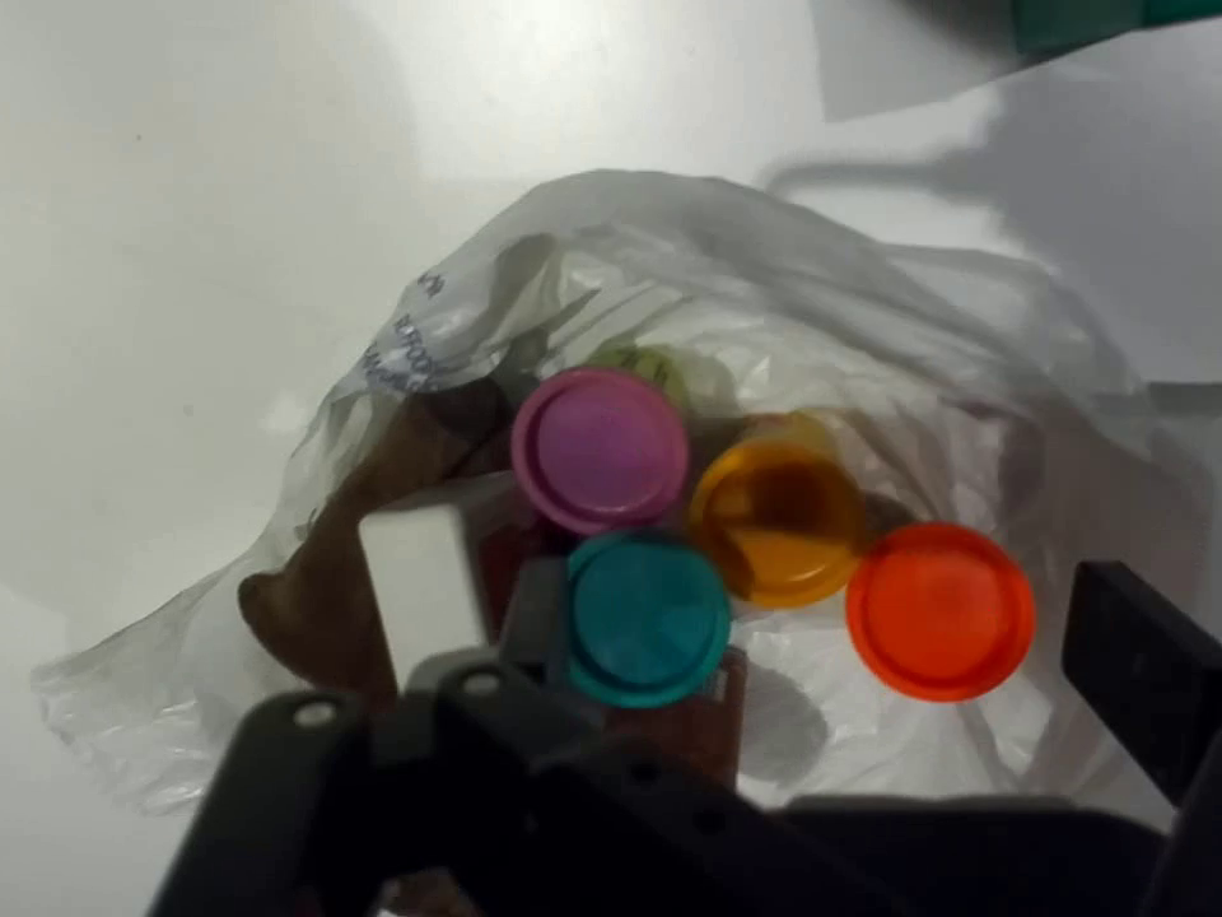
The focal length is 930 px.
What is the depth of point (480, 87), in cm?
28.4
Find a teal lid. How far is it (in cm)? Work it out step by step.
Location: (649, 613)
Edge pixels: (648, 531), (650, 705)
Span in pixels = √((650 - 648)² + (705 - 531)²) = 174 px
Actual span ≈ 4.8 cm
Distance = focal length · actual span / span in pixels = 930 · 4.8 / 174 = 25.7 cm
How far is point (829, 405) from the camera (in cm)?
29.4
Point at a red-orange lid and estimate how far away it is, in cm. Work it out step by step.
Location: (938, 596)
Edge pixels: (875, 547), (1005, 678)
Span in pixels = √((1005 - 875)² + (678 - 547)²) = 185 px
Actual span ≈ 5.0 cm
Distance = focal length · actual span / span in pixels = 930 · 5.0 / 185 = 25.1 cm
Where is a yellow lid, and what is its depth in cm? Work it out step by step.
Location: (774, 513)
Edge pixels: (729, 449), (830, 592)
Span in pixels = √((830 - 729)² + (592 - 449)²) = 175 px
Actual span ≈ 5.0 cm
Distance = focal length · actual span / span in pixels = 930 · 5.0 / 175 = 26.6 cm
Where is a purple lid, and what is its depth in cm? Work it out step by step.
Location: (598, 437)
Edge pixels: (514, 464), (684, 433)
Span in pixels = √((684 - 514)² + (464 - 433)²) = 173 px
Actual span ≈ 4.9 cm
Distance = focal length · actual span / span in pixels = 930 · 4.9 / 173 = 26.3 cm
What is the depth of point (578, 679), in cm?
25.6
